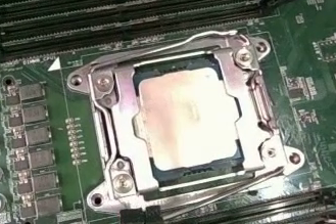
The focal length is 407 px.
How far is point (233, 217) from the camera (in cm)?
18.0
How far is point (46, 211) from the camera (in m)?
0.17
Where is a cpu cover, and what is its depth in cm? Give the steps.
Location: (115, 127)
Endpoints: (163, 46), (201, 204)
Size in pixels = sqrt((201 - 163)^2 + (204 - 46)^2) = 163 px
Real size: about 7.6 cm
Distance = focal length * real size / size in pixels = 407 * 7.6 / 163 = 19.0 cm
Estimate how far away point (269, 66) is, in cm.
20.2
